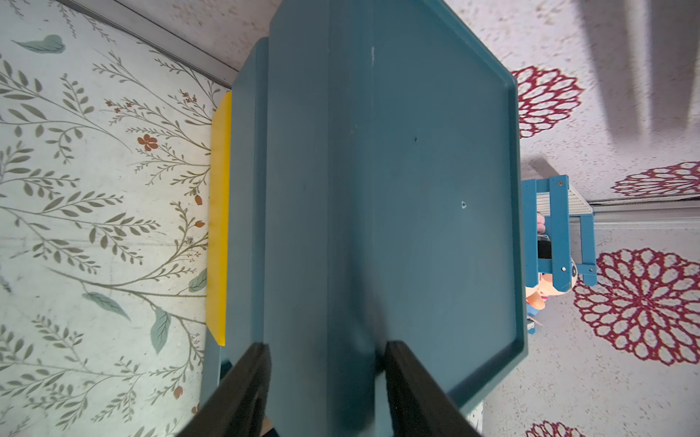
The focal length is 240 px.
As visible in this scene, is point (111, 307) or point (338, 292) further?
point (111, 307)

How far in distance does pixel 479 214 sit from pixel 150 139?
0.28 metres

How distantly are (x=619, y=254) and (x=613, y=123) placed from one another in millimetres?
432

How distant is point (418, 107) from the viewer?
0.12m

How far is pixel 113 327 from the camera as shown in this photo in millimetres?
208

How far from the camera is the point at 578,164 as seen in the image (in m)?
0.43

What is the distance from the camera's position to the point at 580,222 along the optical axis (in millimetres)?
594

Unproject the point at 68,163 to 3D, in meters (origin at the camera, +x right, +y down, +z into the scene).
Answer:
(-0.213, -0.040, 0.196)

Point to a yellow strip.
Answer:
(220,219)

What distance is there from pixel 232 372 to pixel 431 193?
4.40 inches

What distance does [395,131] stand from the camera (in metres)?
0.11

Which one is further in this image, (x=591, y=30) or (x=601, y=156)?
(x=601, y=156)

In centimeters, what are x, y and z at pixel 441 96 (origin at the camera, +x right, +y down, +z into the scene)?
(6.1, -6.3, 13.6)

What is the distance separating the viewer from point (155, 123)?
0.23m

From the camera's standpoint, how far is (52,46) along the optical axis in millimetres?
194

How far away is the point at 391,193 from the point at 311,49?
6.7 cm

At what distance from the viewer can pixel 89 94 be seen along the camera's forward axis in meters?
0.20

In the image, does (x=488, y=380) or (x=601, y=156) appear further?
(x=601, y=156)
